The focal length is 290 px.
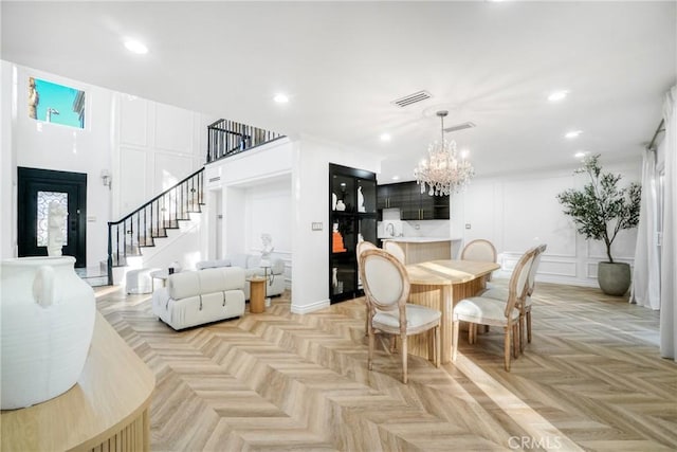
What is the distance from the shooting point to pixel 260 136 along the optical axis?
21.1 ft

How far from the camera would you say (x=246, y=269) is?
16.8ft

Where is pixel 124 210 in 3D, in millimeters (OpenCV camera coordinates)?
(-5423, -402, 7461)

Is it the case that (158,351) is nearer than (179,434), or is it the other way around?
(179,434)

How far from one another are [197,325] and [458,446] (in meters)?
3.14

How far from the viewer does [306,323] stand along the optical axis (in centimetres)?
387

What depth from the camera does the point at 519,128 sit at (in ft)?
13.0

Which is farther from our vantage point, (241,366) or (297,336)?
(297,336)

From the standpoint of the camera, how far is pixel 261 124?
12.6 feet

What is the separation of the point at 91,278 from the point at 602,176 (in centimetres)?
1066

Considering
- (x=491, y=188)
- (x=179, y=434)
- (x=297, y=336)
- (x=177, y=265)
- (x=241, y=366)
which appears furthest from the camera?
(x=491, y=188)

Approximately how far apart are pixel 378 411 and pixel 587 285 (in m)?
6.30

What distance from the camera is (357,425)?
6.17 ft

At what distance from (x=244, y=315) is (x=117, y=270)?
12.4ft

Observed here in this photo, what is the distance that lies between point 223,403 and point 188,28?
8.53ft

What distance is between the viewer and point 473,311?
8.98 feet

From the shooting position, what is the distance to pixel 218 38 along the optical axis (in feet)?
6.84

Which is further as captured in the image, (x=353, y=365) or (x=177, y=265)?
(x=177, y=265)

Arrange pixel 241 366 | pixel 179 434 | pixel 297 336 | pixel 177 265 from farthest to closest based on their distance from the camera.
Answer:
pixel 177 265, pixel 297 336, pixel 241 366, pixel 179 434

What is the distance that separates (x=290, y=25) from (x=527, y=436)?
2.98 metres

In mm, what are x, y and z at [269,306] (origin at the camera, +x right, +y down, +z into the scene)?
(-1095, 1270, 4656)

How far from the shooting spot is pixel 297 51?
2.23 m

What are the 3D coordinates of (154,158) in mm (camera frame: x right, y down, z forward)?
(-4946, -1824, 7941)
